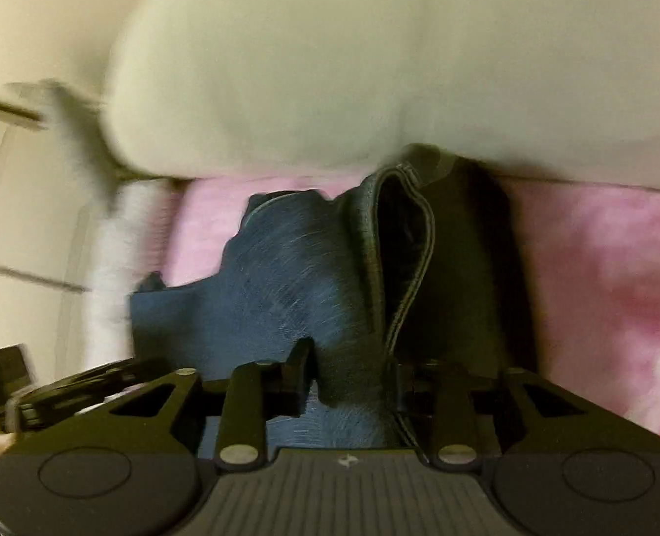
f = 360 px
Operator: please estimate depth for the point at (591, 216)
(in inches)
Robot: I'd say 6.4 in.
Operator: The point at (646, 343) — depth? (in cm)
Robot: Roughly 13.1 cm.
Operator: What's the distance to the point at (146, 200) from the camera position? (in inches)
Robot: Estimated at 31.0 in.
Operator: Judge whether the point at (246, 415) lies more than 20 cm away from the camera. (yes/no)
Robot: no
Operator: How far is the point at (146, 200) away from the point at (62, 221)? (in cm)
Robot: It comes to 127.0 cm.
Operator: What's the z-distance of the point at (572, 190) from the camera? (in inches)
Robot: 6.9 in.
